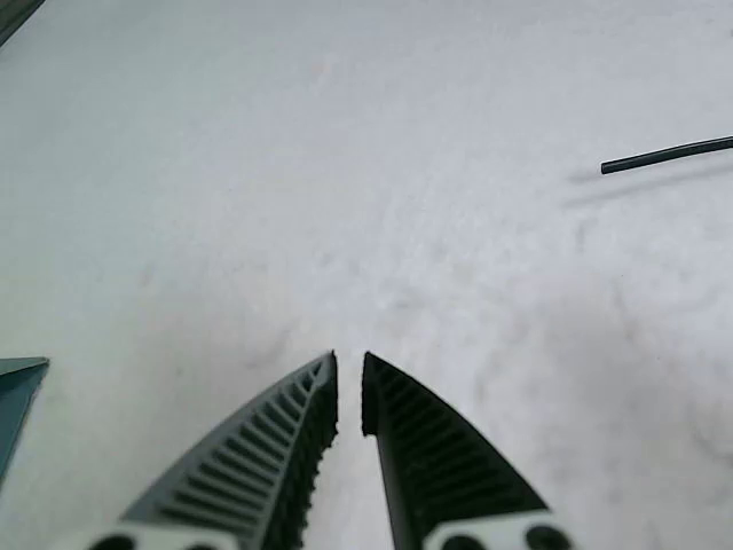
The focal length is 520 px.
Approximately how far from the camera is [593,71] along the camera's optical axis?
0.835 feet

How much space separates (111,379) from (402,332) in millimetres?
115

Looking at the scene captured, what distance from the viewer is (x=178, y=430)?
0.628ft

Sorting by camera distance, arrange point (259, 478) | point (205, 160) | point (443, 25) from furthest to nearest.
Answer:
point (443, 25) > point (205, 160) > point (259, 478)

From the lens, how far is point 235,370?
20.0 cm

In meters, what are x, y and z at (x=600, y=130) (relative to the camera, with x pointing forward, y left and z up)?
(0.237, -0.111, 0.062)

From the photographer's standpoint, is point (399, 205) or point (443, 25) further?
point (443, 25)

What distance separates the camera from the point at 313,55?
0.932ft

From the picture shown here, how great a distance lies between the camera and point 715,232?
0.677 feet

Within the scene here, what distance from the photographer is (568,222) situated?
0.216m

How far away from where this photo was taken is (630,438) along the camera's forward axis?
0.569 ft

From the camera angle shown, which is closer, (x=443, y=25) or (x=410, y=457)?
(x=410, y=457)

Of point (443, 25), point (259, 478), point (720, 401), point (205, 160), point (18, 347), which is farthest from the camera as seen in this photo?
point (443, 25)

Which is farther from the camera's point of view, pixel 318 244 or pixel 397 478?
pixel 318 244

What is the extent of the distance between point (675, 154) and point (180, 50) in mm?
258

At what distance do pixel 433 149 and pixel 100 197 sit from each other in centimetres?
16.1

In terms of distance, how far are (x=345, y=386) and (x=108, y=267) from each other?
0.121 metres

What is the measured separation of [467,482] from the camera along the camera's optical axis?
0.088 metres

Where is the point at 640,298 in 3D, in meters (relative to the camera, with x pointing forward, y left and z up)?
(0.197, -0.107, -0.012)

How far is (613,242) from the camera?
20.9 cm

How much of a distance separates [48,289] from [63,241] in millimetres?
25

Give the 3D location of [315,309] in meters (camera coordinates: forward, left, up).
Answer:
(0.209, 0.016, -0.017)
